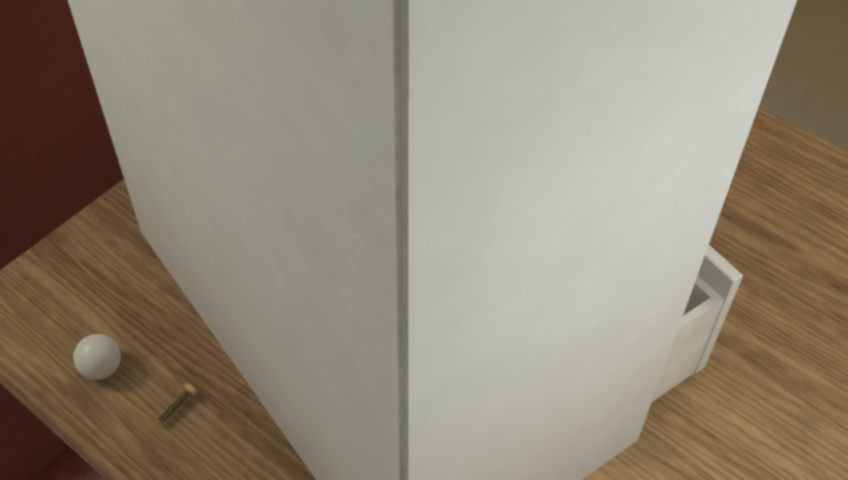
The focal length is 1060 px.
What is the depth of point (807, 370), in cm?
102.9
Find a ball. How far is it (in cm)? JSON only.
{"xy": [97, 356], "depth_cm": 98.4}
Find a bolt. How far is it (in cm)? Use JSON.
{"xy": [177, 403], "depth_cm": 98.7}
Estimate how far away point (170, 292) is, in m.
1.078
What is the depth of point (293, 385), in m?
0.847
